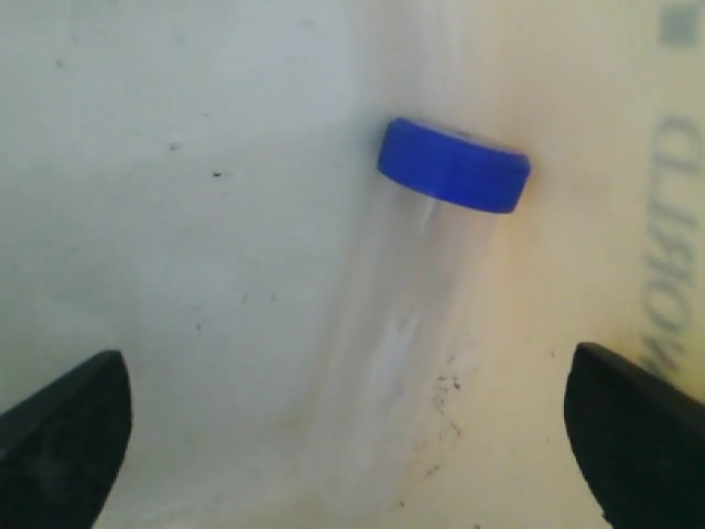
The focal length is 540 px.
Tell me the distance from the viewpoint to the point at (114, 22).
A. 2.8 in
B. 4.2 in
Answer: B
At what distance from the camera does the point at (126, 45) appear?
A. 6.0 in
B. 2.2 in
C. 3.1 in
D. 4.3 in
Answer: D
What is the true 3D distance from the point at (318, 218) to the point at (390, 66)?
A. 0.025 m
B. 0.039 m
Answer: B
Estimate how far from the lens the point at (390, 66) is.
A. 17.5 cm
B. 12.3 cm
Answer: B
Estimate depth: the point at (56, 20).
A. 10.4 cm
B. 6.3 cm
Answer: A
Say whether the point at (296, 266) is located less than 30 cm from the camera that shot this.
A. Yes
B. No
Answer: A
